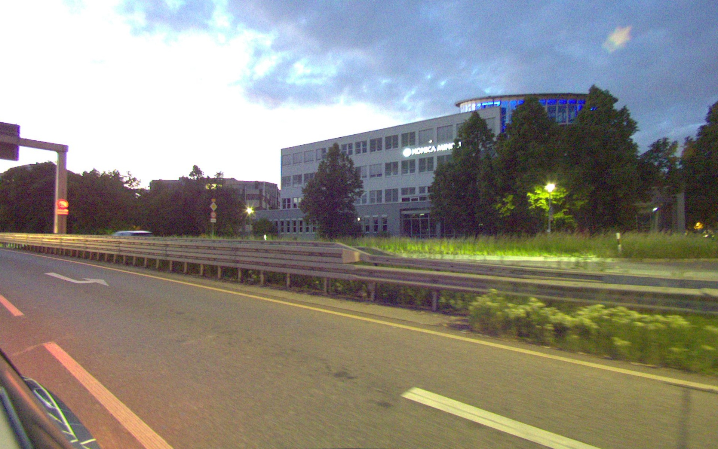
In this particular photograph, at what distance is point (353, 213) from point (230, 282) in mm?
31683

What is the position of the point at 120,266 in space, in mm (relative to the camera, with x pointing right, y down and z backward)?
(-9424, 1708, -15114)

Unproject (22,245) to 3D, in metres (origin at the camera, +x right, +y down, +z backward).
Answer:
(-22.67, 1.47, -25.59)

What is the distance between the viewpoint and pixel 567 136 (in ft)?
97.3

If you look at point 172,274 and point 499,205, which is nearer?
point 172,274

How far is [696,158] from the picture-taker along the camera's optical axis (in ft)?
107

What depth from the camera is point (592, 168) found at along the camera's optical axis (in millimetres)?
27203

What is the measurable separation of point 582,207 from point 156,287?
27239mm

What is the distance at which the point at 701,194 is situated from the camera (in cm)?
3302

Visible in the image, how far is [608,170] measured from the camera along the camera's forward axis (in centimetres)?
2639

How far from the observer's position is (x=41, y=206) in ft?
186

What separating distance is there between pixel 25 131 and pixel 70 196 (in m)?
31.5

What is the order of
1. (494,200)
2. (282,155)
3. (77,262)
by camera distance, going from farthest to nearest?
(282,155) > (494,200) > (77,262)

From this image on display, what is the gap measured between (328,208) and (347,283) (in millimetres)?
33338

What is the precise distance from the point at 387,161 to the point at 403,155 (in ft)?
8.38

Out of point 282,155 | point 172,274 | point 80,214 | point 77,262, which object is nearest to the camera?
point 172,274

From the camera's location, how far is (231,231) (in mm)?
49162

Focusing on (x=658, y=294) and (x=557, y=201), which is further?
(x=557, y=201)

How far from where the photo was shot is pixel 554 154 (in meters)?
26.6

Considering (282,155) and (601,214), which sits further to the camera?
(282,155)

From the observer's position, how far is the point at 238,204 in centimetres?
5255

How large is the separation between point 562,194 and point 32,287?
27436 millimetres

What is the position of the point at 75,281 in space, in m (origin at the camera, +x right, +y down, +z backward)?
(-8.05, 1.65, -10.81)
